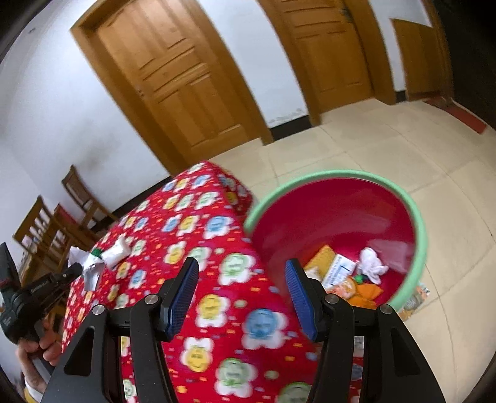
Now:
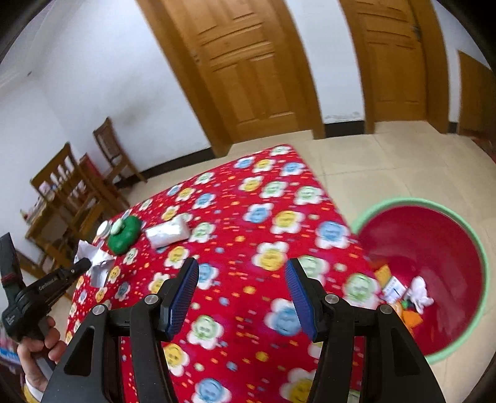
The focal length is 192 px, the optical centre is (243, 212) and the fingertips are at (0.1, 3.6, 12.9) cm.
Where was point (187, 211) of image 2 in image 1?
[130, 235]
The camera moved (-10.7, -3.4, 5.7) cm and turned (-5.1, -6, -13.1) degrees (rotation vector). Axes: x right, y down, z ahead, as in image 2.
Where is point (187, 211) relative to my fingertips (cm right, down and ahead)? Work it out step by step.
Match in image 1: (130, 235)
Lens distortion: too large to triangulate
Depth by eye ~ 32.7 cm
Right of the camera ~ -9.9 cm
Down from the camera ~ -0.2 cm
From the fingertips = (right, down, depth) - fingertips = (-9.9, -0.2, 32.7) - (0.1, 3.6, 12.9) = (-10.0, -3.8, 19.8) cm
Between the fingers? no
